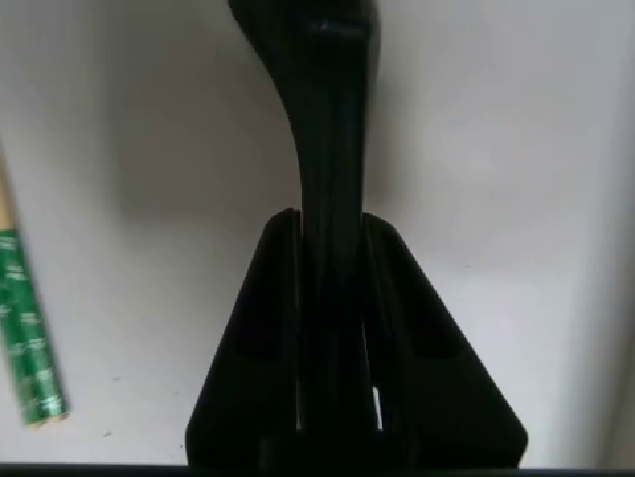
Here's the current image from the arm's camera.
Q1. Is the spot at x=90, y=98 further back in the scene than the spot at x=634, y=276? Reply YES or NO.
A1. NO.

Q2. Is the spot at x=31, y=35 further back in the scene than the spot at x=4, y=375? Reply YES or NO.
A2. NO.

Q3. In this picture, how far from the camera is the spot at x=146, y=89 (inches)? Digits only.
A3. 6

